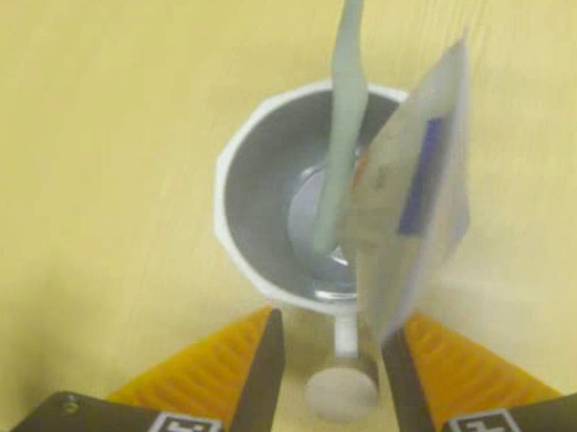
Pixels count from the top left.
- How long would a straight line from the surface at (29, 374) to the surface at (100, 168) be? Roughly is fine.
- That's roughly 7 inches.
- How much distance lies between the surface at (557, 121) and the surface at (61, 338), point to point? Roughly is fine.
- About 14 inches.
- In three-dimensional space, how far apart are the surface at (575, 9) and the surface at (487, 90)? Roughly is fine.
- ~4 inches
- Range to the surface at (29, 374)? Roughly is fine.
- Around 10 inches.
